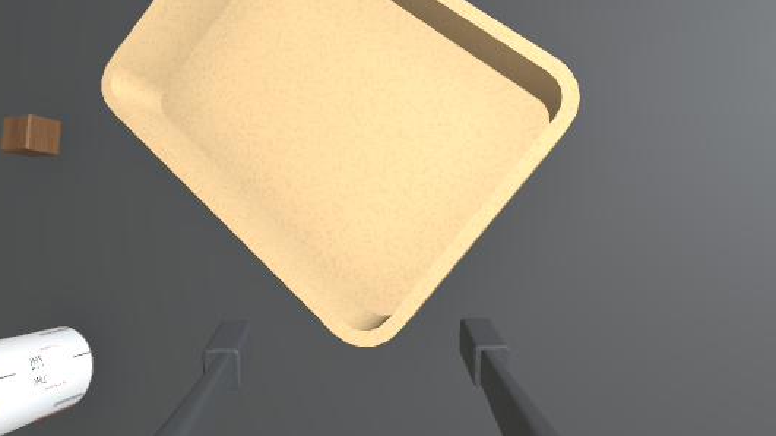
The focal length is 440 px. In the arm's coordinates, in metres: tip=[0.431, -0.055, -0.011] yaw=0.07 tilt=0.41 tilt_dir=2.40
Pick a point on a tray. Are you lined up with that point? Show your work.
Tray: at (335, 107)
Going straight down, the gripper lands at: (407, 297)
Error right in the image ≈ -0.052 m
Error up in the image ≈ 0.108 m
Image right, in the arm's axes = (cos(yaw), sin(yaw)) = (cos(0.07), sin(0.07)) = (0.998, 0.070)
Image up, in the arm's axes = (-sin(yaw), cos(yaw)) = (-0.070, 0.998)
Move = error right × image right + error up × image up = -0.052 × (0.998, 0.070) + 0.108 × (-0.070, 0.998) = (-0.059, 0.104) m
Target = tip + move = (0.431, -0.055) + (-0.059, 0.104) = (0.372, 0.049) m
Distance to move = √((-0.059)² + 0.104²) = 0.120 m
Lined up (within 0.02 m)? 0.120 ≥ 0.02, so no
